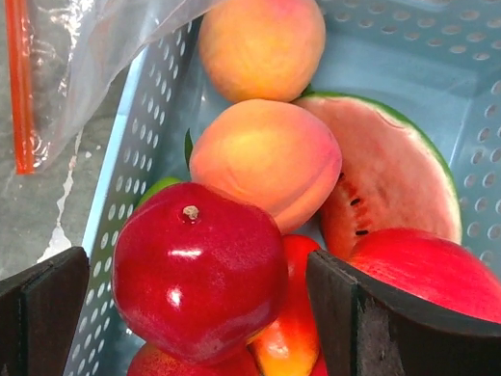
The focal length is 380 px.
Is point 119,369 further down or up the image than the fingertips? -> down
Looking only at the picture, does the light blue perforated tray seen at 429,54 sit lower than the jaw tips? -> no
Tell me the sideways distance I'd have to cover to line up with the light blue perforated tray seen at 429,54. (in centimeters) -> right: 14.2cm
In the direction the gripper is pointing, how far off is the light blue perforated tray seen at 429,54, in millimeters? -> 147mm
